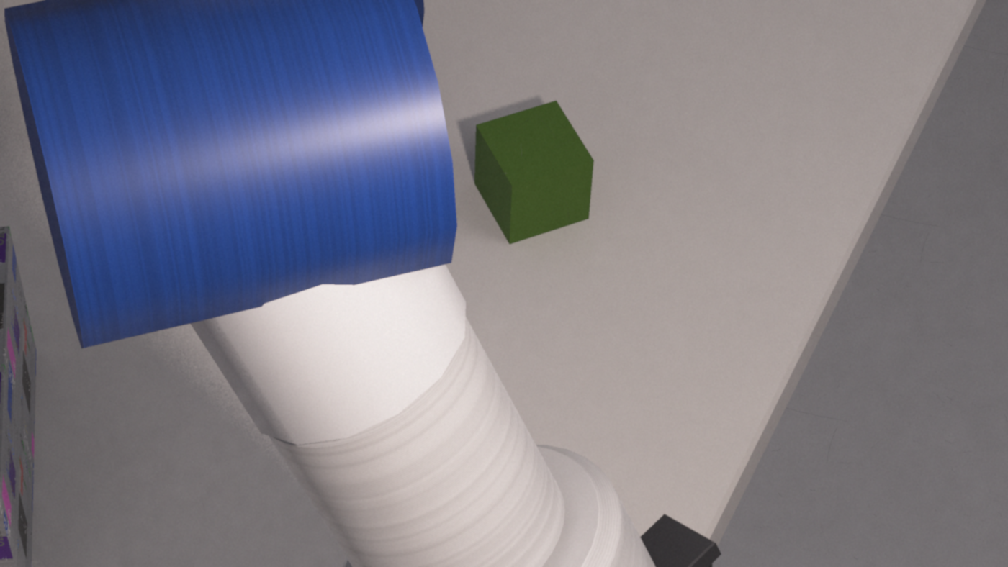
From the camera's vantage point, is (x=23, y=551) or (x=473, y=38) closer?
(x=23, y=551)

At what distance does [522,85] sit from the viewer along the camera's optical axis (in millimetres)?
980

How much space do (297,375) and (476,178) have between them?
0.415 m

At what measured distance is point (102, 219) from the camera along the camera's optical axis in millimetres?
482

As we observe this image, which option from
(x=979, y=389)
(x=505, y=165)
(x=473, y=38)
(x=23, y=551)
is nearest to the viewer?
(x=23, y=551)

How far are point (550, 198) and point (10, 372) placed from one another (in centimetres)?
23.3

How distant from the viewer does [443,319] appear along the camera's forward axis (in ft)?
1.791

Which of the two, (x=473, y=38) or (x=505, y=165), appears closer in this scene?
(x=505, y=165)

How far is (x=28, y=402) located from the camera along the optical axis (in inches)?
33.24

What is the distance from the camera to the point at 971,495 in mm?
1739

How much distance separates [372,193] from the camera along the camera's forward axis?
49.8 centimetres

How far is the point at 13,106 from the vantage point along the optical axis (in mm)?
964

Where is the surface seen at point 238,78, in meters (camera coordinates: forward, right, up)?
(0.489, -0.057, 0.044)

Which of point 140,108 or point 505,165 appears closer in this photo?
point 140,108

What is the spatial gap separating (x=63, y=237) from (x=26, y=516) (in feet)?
1.166

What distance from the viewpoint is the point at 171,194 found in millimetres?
485

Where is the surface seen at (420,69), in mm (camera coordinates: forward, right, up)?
(496, -18, 47)

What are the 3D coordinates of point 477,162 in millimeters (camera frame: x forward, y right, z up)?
(929, -11, 50)

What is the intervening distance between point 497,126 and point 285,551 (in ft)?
0.655

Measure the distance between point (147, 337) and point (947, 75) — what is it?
0.386 meters

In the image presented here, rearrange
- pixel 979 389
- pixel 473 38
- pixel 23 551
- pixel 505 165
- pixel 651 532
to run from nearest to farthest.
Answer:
1. pixel 651 532
2. pixel 23 551
3. pixel 505 165
4. pixel 473 38
5. pixel 979 389

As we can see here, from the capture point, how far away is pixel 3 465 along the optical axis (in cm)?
76.5

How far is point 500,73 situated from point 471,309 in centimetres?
13.2
